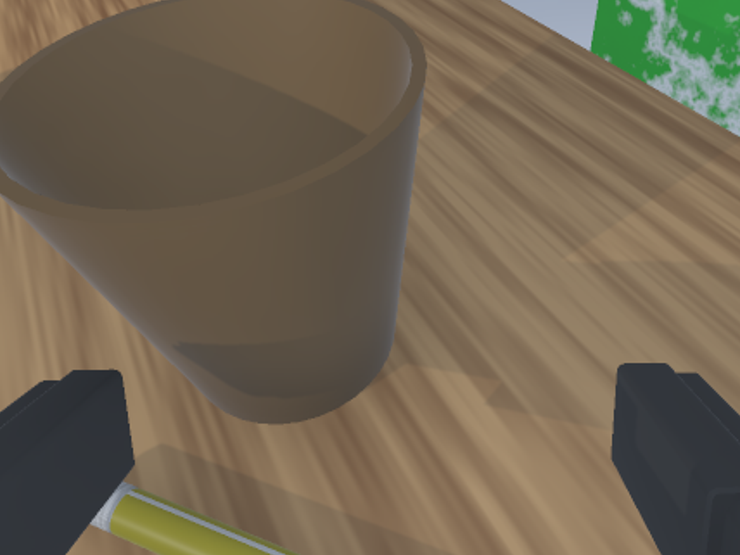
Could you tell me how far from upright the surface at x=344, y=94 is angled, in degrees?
About 9 degrees
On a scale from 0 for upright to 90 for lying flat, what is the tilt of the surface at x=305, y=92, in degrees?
About 9 degrees
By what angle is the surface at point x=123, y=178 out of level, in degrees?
About 81 degrees
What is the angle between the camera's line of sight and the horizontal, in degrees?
About 48 degrees
